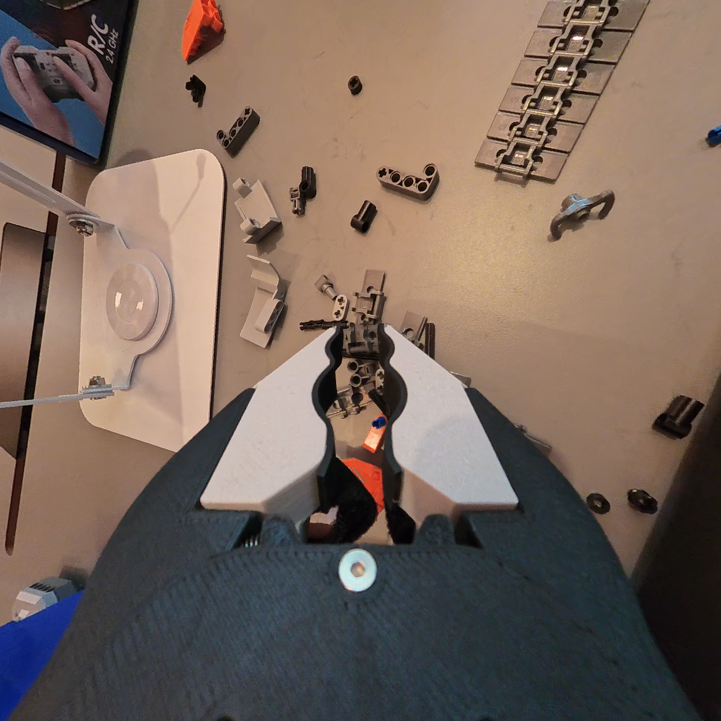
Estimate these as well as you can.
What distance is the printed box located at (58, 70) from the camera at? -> 22.7 cm.
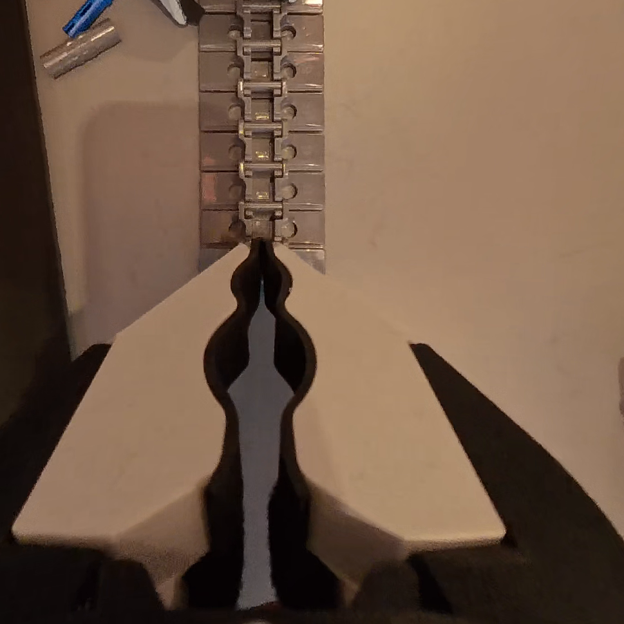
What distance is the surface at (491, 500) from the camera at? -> 7.2 cm.
